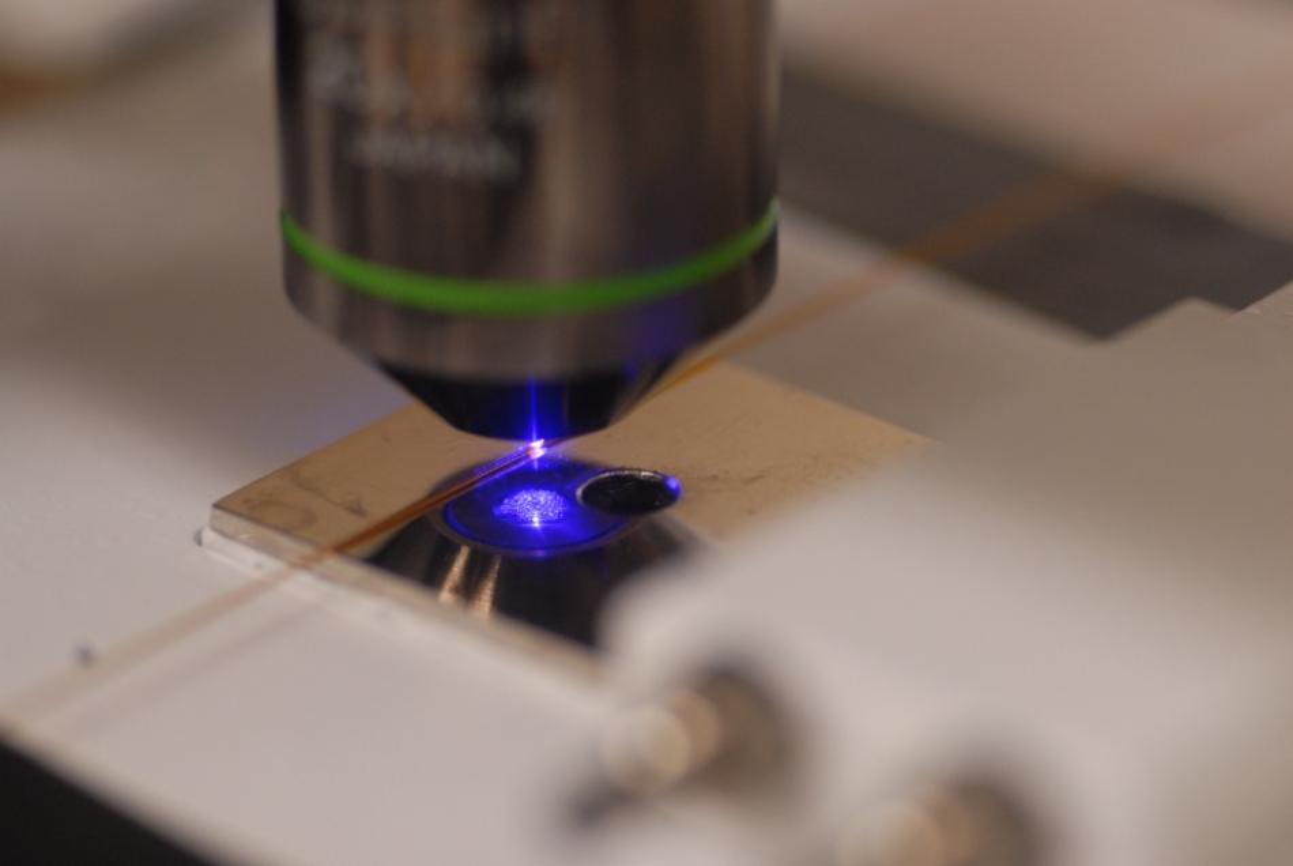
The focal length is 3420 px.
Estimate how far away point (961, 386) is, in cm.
23.6
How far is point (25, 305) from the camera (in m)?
0.254
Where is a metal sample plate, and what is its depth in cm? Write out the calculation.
Position in the image: (550, 500)
Opposite edges: (207, 538), (915, 440)
Span in the image = √((915 − 207)² + (538 − 440)²) = 715 px
Real span ≈ 4.5 cm
Distance from the camera = focal length × real span ÷ span in the image = 3420 × 4.5 ÷ 715 = 21.5 cm
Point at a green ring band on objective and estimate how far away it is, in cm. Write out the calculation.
Position in the image: (524, 293)
Opposite edges: (304, 260), (769, 236)
Span in the image = √((769 − 304)² + (260 − 236)²) = 466 px
Real span ≈ 2.6 cm
Distance from the camera = focal length × real span ÷ span in the image = 3420 × 2.6 ÷ 466 = 19.1 cm
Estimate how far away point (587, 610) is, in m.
0.203
